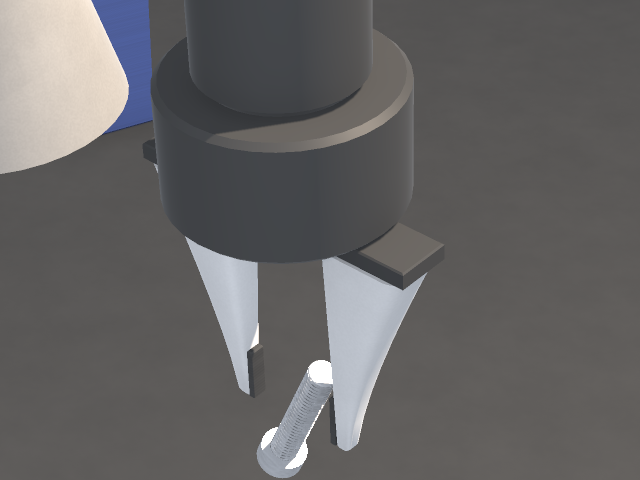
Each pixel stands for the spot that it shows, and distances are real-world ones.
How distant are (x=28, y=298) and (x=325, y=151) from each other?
1.46 meters

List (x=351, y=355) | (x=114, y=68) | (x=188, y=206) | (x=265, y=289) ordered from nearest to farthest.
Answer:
(x=188, y=206)
(x=351, y=355)
(x=114, y=68)
(x=265, y=289)

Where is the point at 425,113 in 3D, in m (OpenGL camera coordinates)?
(0.128, 0.154, -2.244)

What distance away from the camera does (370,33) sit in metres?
0.50

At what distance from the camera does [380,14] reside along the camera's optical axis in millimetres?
2472

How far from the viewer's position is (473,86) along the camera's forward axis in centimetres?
230.3

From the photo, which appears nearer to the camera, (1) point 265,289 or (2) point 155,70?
(2) point 155,70

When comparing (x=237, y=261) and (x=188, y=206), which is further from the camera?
(x=237, y=261)

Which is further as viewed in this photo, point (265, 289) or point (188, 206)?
point (265, 289)

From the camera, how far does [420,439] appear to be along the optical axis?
172.1cm

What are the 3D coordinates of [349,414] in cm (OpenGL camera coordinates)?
(0.9, -5.3, -55.9)

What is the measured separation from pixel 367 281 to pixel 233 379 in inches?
50.96

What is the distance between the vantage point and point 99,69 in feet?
1.91

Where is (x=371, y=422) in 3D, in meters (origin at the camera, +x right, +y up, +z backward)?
(0.049, -0.172, -1.742)

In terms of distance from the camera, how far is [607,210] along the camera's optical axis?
2060 millimetres

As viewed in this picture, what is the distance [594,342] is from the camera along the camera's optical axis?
72.86 inches

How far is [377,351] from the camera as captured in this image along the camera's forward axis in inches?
21.06

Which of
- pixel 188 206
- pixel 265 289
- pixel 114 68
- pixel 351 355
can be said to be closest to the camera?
pixel 188 206

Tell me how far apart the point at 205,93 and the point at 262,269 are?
146.4cm

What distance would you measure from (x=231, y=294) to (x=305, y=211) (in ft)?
0.27

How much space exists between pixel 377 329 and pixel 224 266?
6.1 cm

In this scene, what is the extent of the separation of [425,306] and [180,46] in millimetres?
1393

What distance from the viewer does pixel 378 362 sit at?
54.3 centimetres
